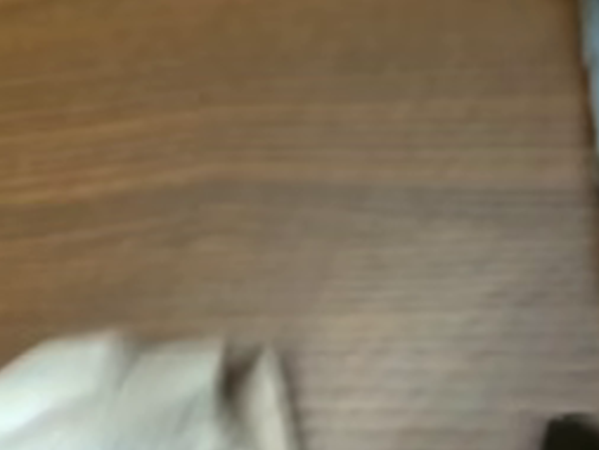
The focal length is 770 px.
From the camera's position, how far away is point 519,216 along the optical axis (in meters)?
0.225

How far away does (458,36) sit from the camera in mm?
245

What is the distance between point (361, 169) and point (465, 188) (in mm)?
30

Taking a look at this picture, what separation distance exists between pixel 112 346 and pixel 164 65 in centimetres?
9.6

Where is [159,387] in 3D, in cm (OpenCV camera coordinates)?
(-4.1, 4.7, 22.2)

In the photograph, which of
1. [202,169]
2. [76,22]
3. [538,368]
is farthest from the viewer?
[76,22]

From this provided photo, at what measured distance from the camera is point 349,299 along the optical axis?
22.4cm

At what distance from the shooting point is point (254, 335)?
8.80 inches

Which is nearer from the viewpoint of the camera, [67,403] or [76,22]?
[67,403]

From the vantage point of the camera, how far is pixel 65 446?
0.220 meters

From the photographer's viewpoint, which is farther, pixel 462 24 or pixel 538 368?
pixel 462 24

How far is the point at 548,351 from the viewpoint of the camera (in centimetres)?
21.3

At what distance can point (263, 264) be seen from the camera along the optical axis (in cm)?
23.0

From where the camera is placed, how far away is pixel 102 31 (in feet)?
0.868

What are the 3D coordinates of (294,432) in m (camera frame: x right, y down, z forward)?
(-0.002, 0.056, 0.214)

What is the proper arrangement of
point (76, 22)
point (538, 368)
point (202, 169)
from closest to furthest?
point (538, 368) < point (202, 169) < point (76, 22)

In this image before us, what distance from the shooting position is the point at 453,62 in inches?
9.56

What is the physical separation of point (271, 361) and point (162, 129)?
8.4 centimetres

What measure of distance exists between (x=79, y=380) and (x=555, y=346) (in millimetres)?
132

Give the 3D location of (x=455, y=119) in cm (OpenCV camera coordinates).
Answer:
(4.6, -3.2, 23.7)

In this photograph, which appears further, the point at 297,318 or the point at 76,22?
the point at 76,22

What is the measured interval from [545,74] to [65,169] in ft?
0.504

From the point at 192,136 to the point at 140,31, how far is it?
0.047 metres
